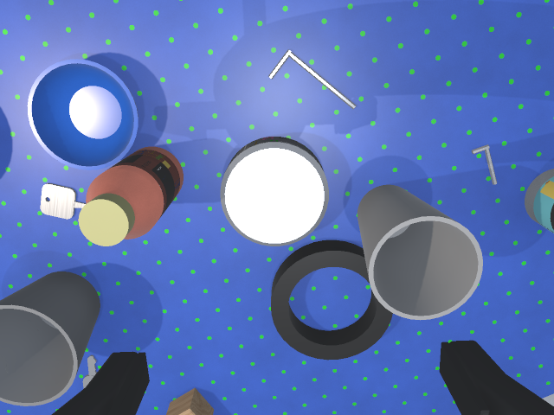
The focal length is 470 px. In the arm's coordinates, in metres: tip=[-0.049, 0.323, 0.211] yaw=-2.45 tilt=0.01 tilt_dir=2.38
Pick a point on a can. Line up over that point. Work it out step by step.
Can: at (274, 191)
Where the gripper would land: (285, 181)
Gap right in the picture ≈ -0.009 m
Gap up in the picture ≈ -0.007 m
Picture right, in the arm's axes = (cos(yaw), sin(yaw)) = (cos(-2.45), sin(-2.45)) = (-0.770, -0.638)
Picture up, in the arm's axes = (-sin(yaw), cos(yaw)) = (0.638, -0.770)
Move = gap right · picture right + gap up · picture up = -0.009 · (-0.770, -0.638) + (-0.007) · (0.638, -0.770) = (0.002, 0.011) m
Goal = tip + move = (-0.049, 0.323) + (0.002, 0.011) = (-0.047, 0.334) m
Length of the move = √(0.002² + 0.011²) = 0.011 m
Lined up to begin with (within 0.02 m)? 0.011 < 0.02, so yes
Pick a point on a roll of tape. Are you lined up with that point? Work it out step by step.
Roll of tape: at (315, 337)
Where the gripper would land: (285, 181)
Gap right in the picture ≈ 0.021 m
Gap up in the picture ≈ -0.150 m
Picture right, in the arm's axes = (cos(yaw), sin(yaw)) = (cos(-2.45), sin(-2.45)) = (-0.770, -0.638)
Picture up, in the arm's axes = (-sin(yaw), cos(yaw)) = (0.638, -0.770)
Move = gap right · picture right + gap up · picture up = 0.021 · (-0.770, -0.638) + (-0.150) · (0.638, -0.770) = (-0.112, 0.102) m
Goal = tip + move = (-0.049, 0.323) + (-0.112, 0.102) = (-0.161, 0.425) m
Length of the move = √((-0.112)² + 0.102²) = 0.151 m
Lined up (within 0.02 m)? 0.151 ≥ 0.02, so no
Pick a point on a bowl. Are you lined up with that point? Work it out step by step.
Bowl: at (82, 114)
Where the gripper would land: (285, 181)
Gap right in the picture ≈ -0.160 m
Gap up in the picture ≈ 0.055 m
Picture right, in the arm's axes = (cos(yaw), sin(yaw)) = (cos(-2.45), sin(-2.45)) = (-0.770, -0.638)
Picture up, in the arm's axes = (-sin(yaw), cos(yaw)) = (0.638, -0.770)
Move = gap right · picture right + gap up · picture up = -0.160 · (-0.770, -0.638) + 0.055 · (0.638, -0.770) = (0.158, 0.060) m
Goal = tip + move = (-0.049, 0.323) + (0.158, 0.060) = (0.109, 0.383) m
Length of the move = √(0.158² + 0.060²) = 0.169 m
Lined up (within 0.02 m)? 0.169 ≥ 0.02, so no
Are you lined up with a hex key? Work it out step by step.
Hex key: at (312, 73)
Where the gripper would land: (285, 181)
Gap right in the picture ≈ 0.024 m
Gap up in the picture ≈ 0.078 m
Picture right, in the arm's axes = (cos(yaw), sin(yaw)) = (cos(-2.45), sin(-2.45)) = (-0.770, -0.638)
Picture up, in the arm's axes = (-sin(yaw), cos(yaw)) = (0.638, -0.770)
Move = gap right · picture right + gap up · picture up = 0.024 · (-0.770, -0.638) + 0.078 · (0.638, -0.770) = (0.031, -0.075) m
Goal = tip + move = (-0.049, 0.323) + (0.031, -0.075) = (-0.018, 0.248) m
Length of the move = √(0.031² + (-0.075)²) = 0.081 m
Lined up (within 0.02 m)? 0.081 ≥ 0.02, so no
